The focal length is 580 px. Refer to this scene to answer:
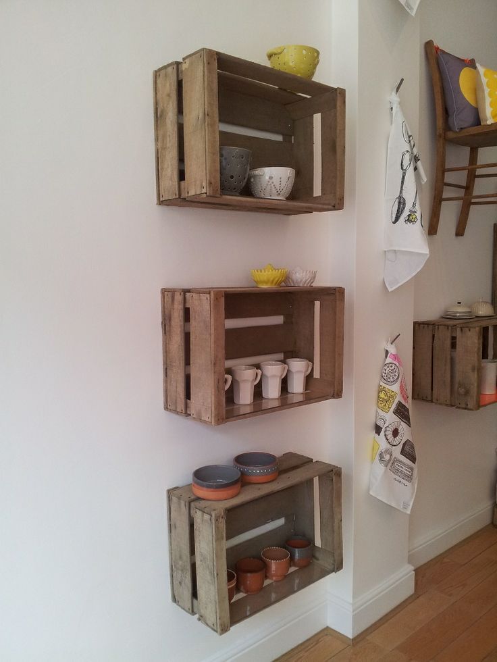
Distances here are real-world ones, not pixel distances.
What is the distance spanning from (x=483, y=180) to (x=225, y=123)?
155 cm

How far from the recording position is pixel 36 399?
4.35 feet

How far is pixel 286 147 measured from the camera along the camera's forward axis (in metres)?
1.81

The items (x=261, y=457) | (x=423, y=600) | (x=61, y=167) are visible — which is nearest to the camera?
(x=61, y=167)

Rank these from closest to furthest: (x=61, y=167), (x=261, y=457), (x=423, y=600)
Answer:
(x=61, y=167) < (x=261, y=457) < (x=423, y=600)

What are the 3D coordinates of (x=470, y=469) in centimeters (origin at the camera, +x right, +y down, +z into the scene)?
(107, 67, 279)

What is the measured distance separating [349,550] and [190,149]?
4.67 ft

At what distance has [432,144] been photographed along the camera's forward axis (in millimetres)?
2389

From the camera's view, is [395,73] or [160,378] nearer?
[160,378]

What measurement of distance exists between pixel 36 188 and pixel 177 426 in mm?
724

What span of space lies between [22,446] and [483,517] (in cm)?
239

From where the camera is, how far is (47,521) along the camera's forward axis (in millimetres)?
1363

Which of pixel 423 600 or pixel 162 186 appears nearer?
pixel 162 186

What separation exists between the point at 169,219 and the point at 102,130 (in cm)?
28

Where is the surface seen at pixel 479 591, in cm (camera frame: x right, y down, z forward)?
(91, 103, 229)

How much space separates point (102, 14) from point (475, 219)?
6.28 feet

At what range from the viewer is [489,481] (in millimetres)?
2955

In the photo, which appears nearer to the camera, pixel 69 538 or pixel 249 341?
pixel 69 538

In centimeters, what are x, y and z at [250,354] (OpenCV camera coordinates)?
(1, 7, 177)

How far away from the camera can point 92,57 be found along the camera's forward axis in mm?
1366

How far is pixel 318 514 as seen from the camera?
2010mm

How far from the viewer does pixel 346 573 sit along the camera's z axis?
2.02 metres

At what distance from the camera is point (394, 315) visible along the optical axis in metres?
2.08
